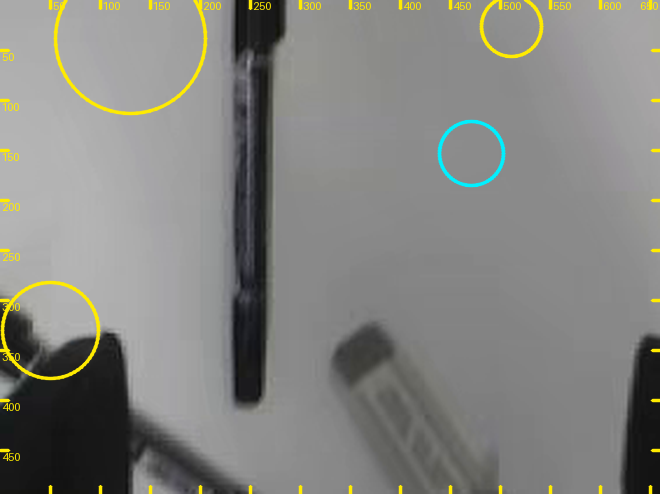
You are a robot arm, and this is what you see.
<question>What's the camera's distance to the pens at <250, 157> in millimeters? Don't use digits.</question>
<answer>Three hundred thirteen millimetres</answer>
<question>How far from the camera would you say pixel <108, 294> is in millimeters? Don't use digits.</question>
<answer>Three hundred nineteen millimetres</answer>
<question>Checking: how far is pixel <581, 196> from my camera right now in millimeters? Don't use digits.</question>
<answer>Three hundred thirty-two millimetres</answer>
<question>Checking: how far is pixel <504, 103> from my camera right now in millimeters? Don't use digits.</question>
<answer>Three hundred twenty-nine millimetres</answer>
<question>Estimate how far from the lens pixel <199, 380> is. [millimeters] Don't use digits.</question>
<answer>Three hundred twenty-two millimetres</answer>
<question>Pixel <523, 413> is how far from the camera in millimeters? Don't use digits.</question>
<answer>Three hundred thirty-one millimetres</answer>
